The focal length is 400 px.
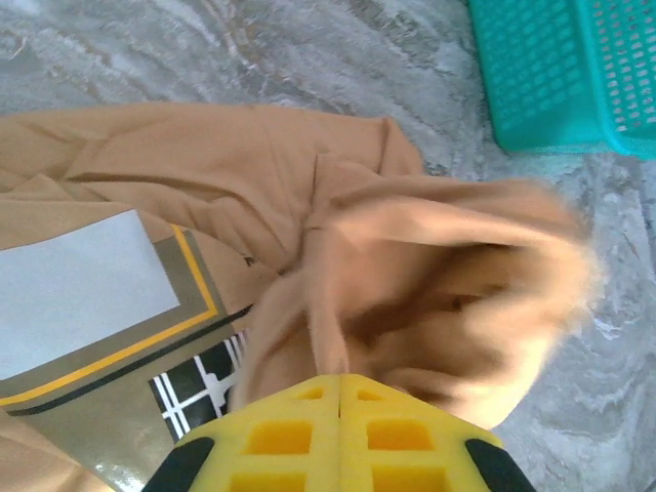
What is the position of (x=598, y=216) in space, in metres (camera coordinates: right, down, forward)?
(0.311, -0.035, 0.467)

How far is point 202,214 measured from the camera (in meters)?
0.197

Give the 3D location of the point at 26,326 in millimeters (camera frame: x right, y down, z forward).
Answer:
(-107, 28, 138)

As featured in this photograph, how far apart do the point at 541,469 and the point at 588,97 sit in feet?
1.013

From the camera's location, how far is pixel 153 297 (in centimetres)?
15.8

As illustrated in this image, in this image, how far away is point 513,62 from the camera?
0.336m

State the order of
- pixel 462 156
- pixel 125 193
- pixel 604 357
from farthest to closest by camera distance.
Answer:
pixel 604 357 > pixel 462 156 > pixel 125 193

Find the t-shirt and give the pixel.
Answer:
(410,277)

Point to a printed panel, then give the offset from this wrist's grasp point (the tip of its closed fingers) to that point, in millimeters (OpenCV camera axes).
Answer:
[92,297], offset (-91, -16, 57)

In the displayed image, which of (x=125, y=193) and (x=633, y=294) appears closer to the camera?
(x=125, y=193)

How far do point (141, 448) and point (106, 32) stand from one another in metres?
0.199

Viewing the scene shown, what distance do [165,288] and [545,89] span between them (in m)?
0.310

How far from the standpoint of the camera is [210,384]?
0.164m

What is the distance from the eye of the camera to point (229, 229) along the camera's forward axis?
20.3 centimetres

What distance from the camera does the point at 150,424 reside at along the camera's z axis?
0.497 ft

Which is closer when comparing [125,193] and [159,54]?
[125,193]

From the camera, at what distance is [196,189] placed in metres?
0.202

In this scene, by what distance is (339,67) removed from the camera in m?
0.286

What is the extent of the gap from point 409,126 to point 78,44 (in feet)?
0.726
